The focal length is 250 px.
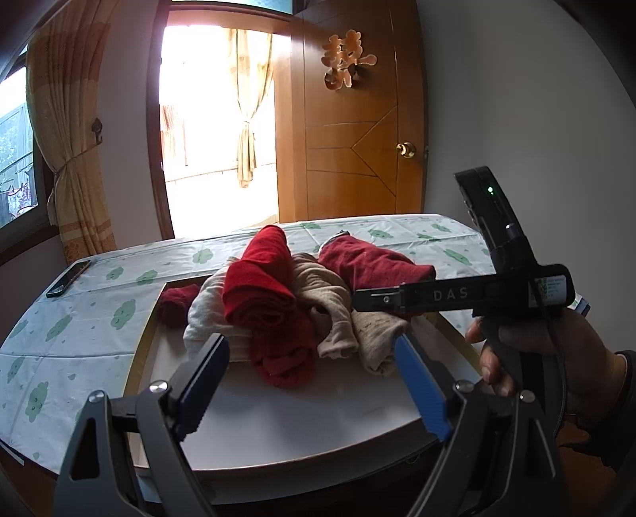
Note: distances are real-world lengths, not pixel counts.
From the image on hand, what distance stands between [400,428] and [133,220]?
117.0cm

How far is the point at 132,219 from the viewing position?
2.806ft

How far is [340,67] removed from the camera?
797mm

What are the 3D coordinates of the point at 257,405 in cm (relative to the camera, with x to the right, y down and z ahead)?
(-4.3, 10.6, 17.0)

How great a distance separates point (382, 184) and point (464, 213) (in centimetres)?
35.5

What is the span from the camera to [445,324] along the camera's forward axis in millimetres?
226

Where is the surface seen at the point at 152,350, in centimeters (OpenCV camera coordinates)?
(-16.5, 8.2, 20.3)

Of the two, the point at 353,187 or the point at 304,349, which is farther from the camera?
the point at 353,187

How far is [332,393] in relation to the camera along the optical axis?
0.182 m

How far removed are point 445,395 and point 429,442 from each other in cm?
11.4

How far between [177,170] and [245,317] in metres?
2.621

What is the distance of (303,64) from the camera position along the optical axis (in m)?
0.931

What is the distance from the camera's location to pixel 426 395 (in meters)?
0.076

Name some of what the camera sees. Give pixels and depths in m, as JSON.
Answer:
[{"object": "wooden door", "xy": [350, 159], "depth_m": 0.999}]

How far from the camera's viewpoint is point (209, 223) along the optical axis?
8.313ft

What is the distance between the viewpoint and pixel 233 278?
7.14 inches

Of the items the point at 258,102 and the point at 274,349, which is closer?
the point at 274,349

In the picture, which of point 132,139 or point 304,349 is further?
point 132,139
